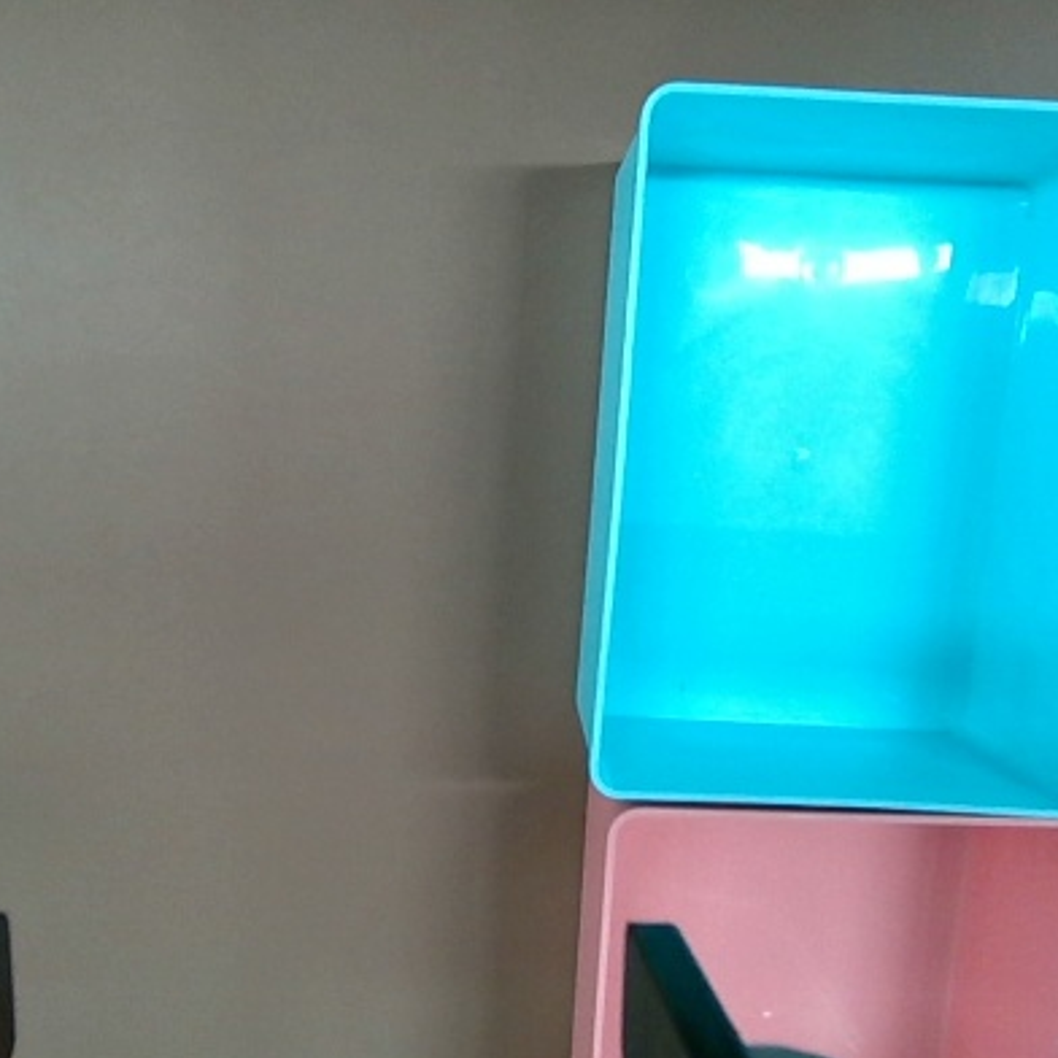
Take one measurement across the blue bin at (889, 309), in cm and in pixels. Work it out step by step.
Real span ≈ 32.4 cm
Opposite edges: (859, 805), (912, 94)
Apparent span = √((912 - 859)² + (805 - 94)²) = 713 px
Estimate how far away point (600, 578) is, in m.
0.51
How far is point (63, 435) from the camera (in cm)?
56.7
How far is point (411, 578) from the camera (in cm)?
57.8
